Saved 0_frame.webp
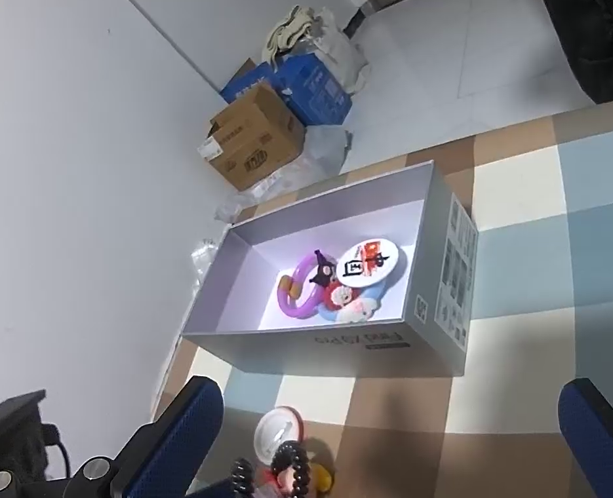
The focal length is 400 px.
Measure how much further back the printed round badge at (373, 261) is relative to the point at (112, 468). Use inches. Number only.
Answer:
7.2
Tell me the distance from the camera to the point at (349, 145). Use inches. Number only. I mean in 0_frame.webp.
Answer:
52.7
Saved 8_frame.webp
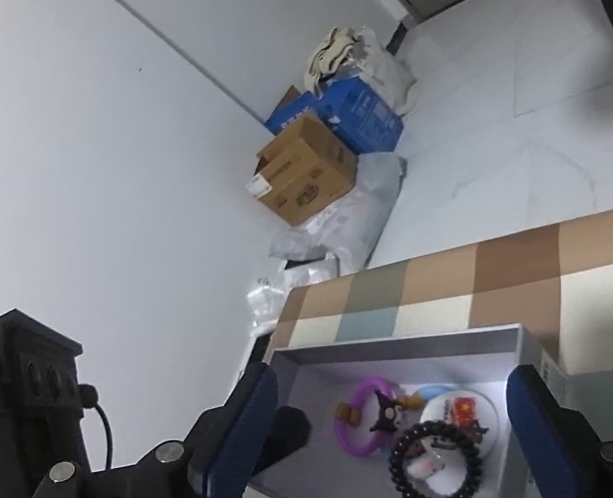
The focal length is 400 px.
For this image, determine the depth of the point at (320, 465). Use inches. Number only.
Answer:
10.2
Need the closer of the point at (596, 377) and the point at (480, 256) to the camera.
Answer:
point at (596, 377)
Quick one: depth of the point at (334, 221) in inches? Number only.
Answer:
44.6
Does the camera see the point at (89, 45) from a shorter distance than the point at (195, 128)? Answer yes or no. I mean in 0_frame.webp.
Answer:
yes
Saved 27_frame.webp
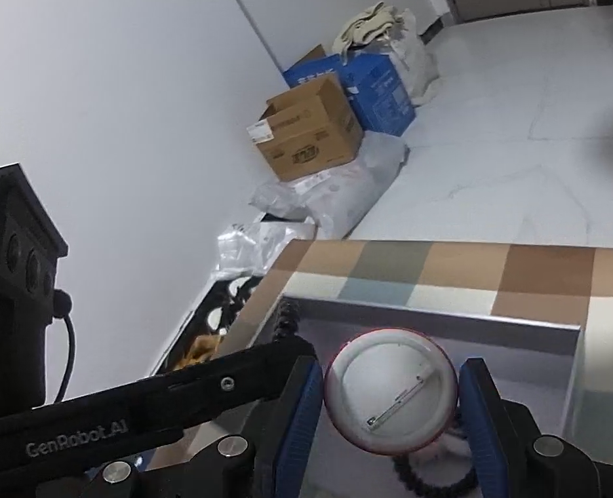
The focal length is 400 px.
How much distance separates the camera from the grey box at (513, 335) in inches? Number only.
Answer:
6.4
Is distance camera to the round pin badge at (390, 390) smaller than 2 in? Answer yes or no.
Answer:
no
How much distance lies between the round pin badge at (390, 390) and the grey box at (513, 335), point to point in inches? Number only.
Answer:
3.3
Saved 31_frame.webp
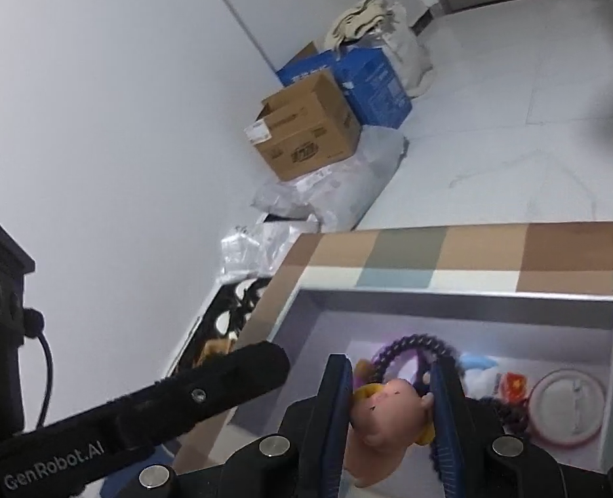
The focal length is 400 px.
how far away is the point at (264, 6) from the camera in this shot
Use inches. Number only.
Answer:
49.7
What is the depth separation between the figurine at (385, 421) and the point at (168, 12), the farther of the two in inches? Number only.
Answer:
35.6
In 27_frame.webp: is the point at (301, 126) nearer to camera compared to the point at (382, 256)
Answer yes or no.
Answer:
no
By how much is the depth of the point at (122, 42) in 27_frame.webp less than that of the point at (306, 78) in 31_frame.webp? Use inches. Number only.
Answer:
9.1
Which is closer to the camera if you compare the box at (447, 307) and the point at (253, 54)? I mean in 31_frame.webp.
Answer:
box at (447, 307)
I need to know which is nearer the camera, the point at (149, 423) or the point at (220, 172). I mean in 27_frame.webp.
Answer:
point at (149, 423)
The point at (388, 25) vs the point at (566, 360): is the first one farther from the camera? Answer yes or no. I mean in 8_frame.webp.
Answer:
yes
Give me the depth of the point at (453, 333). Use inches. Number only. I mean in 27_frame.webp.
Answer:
7.5
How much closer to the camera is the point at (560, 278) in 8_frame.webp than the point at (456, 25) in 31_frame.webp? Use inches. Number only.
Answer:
65.3
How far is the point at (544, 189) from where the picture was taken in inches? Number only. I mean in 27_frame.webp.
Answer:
33.4
